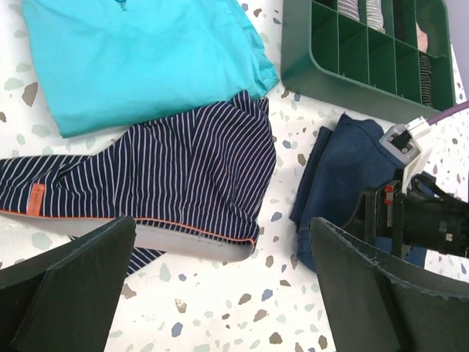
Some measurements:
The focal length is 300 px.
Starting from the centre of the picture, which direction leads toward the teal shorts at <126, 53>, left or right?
Left
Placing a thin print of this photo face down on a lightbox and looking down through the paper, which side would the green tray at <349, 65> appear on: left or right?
Left
